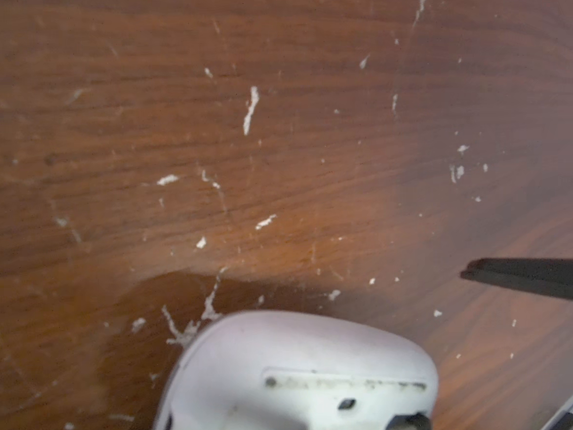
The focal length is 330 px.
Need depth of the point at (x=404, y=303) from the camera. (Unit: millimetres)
175 millimetres or so.
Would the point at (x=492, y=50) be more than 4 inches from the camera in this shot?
yes
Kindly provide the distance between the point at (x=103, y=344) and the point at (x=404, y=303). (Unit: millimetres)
It comes to 142 millimetres.
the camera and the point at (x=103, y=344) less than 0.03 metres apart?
no
